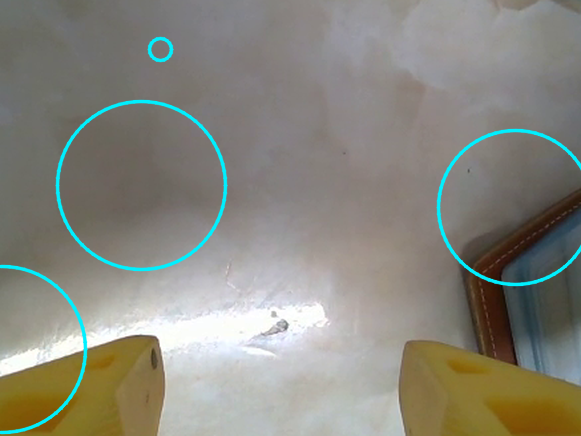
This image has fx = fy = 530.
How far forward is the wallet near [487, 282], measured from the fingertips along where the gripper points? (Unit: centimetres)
about 6.1 cm
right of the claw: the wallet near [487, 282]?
yes
